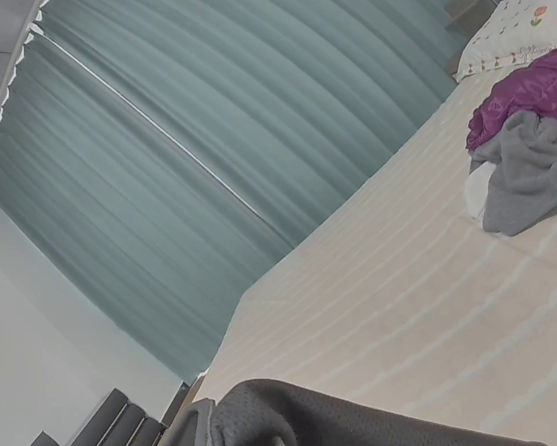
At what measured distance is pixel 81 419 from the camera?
1660 millimetres

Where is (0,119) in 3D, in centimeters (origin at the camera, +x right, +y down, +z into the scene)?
(-232.1, -98.7, 176.1)

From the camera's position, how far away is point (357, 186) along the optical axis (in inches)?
66.09

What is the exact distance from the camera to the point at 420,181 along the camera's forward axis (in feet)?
2.807

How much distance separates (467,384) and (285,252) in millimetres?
1553

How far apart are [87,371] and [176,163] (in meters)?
1.785

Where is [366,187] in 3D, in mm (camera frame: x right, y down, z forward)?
(379, -153, 1272)

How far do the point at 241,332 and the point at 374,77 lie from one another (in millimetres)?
1427

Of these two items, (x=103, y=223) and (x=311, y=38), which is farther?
(x=103, y=223)

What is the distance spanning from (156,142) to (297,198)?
941mm

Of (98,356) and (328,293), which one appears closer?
(328,293)

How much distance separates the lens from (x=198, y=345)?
2.181 metres

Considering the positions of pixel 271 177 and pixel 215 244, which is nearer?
pixel 271 177

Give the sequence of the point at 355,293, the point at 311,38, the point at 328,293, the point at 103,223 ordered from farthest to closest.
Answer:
the point at 103,223 → the point at 311,38 → the point at 328,293 → the point at 355,293

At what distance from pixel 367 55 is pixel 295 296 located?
4.268 feet

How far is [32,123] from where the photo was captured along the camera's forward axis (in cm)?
174.7

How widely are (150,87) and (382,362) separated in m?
1.840

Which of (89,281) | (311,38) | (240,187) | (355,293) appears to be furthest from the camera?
(89,281)

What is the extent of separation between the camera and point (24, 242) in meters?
2.013

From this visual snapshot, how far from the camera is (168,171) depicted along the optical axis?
1.765 m

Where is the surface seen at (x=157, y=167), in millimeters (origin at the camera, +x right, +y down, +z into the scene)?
(-761, -368, 1767)

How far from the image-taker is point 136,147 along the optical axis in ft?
5.711

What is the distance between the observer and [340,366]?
1.676ft
